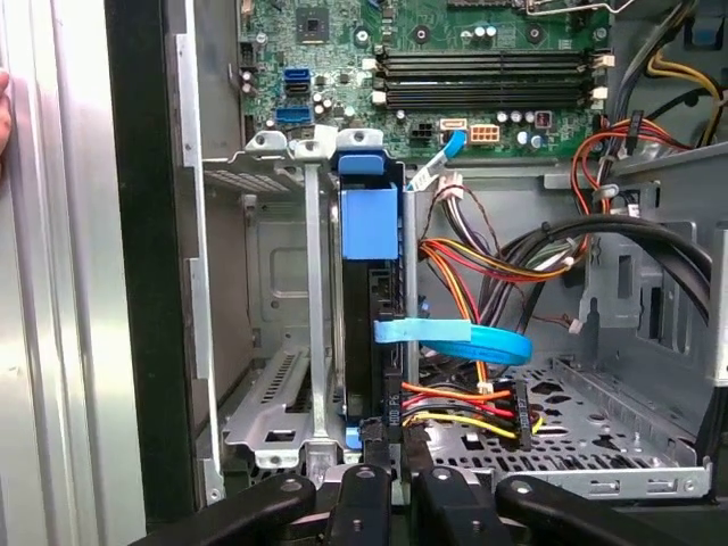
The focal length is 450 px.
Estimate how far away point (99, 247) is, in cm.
32.9
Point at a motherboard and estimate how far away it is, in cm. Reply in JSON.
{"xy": [421, 71], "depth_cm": 29.6}
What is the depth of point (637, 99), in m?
0.314
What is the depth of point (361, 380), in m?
0.182
